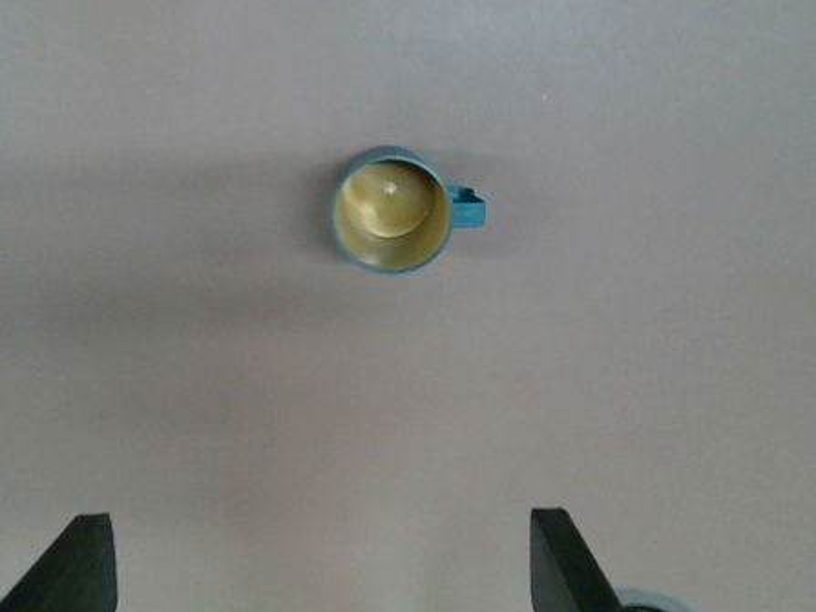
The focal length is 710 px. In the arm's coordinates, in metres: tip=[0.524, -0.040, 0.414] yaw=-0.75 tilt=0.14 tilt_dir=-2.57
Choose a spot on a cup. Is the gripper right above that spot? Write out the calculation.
Cup: at (398, 216)
Going straight down, the gripper lands at: (368, 210)
Error right in the image ≈ 0.024 m
Error up in the image ≈ -0.005 m
Image right, in the arm's axes = (cos(yaw), sin(yaw)) = (cos(-0.75), sin(-0.75)) = (0.732, -0.682)
Image up, in the arm's axes = (-sin(yaw), cos(yaw)) = (0.682, 0.732)
Move = error right × image right + error up × image up = 0.024 × (0.732, -0.682) + (-0.005) × (0.682, 0.732) = (0.014, -0.020) m
Goal = tip + move = (0.524, -0.040) + (0.014, -0.020) = (0.538, -0.060) m
Distance to move = √(0.014² + (-0.020)²) = 0.024 m
Lined up (within 0.02 m)? 0.024 ≥ 0.02, so no
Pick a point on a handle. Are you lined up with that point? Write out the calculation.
Handle: at (468, 207)
Going straight down, the gripper lands at: (368, 210)
Error right in the image ≈ 0.071 m
Error up in the image ≈ 0.014 m
Image right, in the arm's axes = (cos(yaw), sin(yaw)) = (cos(-0.75), sin(-0.75)) = (0.732, -0.682)
Image up, in the arm's axes = (-sin(yaw), cos(yaw)) = (0.682, 0.732)
Move = error right × image right + error up × image up = 0.071 × (0.732, -0.682) + 0.014 × (0.682, 0.732) = (0.062, -0.038) m
Goal = tip + move = (0.524, -0.040) + (0.062, -0.038) = (0.586, -0.078) m
Distance to move = √(0.062² + (-0.038)²) = 0.073 m
Lined up (within 0.02 m)? 0.073 ≥ 0.02, so no
